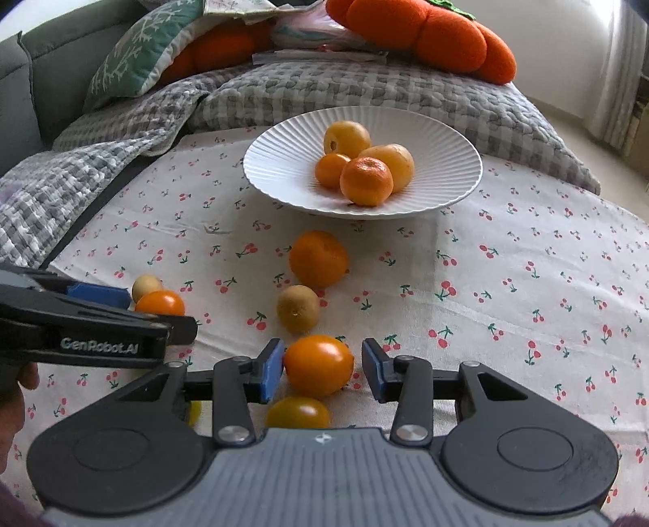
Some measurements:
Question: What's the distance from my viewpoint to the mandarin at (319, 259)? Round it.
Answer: around 19cm

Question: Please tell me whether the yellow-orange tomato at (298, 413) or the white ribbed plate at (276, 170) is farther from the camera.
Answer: the white ribbed plate

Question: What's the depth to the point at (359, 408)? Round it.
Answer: around 15cm

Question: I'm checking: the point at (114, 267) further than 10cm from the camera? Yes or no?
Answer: yes

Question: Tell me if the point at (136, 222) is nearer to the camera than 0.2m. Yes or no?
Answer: no

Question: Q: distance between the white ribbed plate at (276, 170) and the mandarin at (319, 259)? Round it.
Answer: around 12cm

